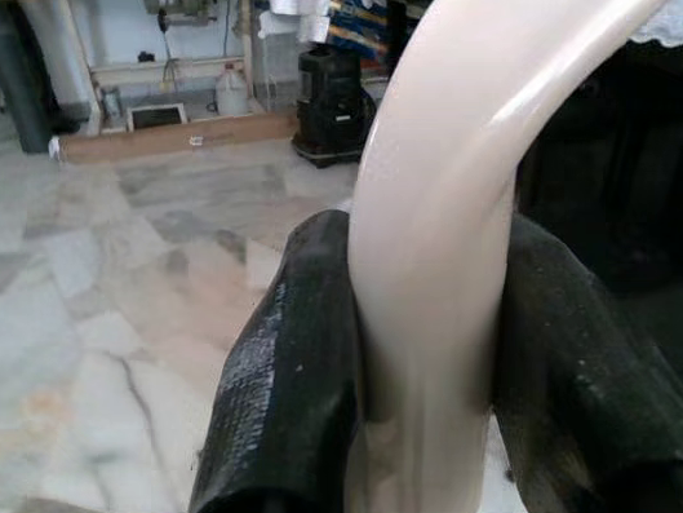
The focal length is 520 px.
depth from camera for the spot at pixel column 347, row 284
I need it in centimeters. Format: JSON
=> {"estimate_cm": 6.9}
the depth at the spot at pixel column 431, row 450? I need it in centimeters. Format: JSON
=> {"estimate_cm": 7.9}
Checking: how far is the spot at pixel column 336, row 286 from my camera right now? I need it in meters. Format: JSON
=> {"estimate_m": 0.068}
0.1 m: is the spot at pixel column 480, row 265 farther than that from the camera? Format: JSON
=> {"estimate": false}
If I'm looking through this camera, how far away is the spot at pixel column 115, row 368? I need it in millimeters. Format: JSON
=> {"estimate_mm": 1049}
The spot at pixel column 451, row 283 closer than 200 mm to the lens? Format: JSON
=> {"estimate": true}
